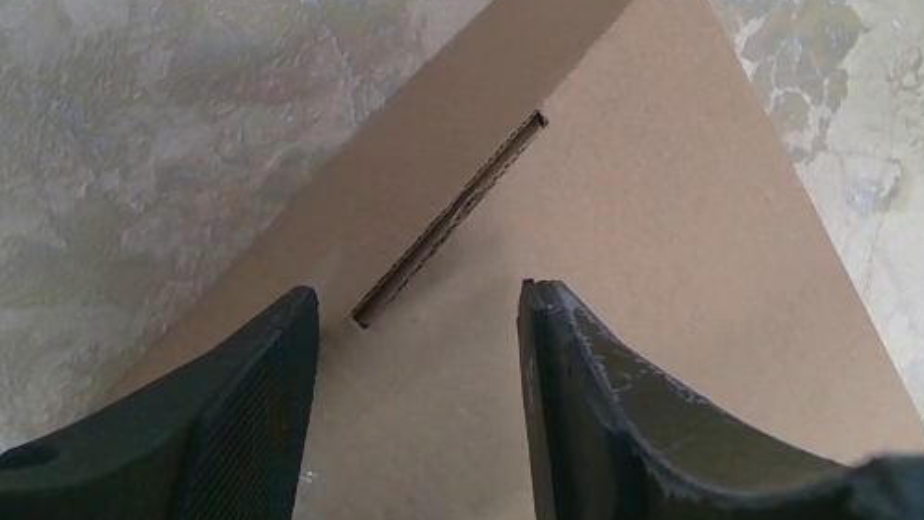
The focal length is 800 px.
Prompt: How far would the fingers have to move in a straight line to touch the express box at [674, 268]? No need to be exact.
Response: Approximately 0.08 m.

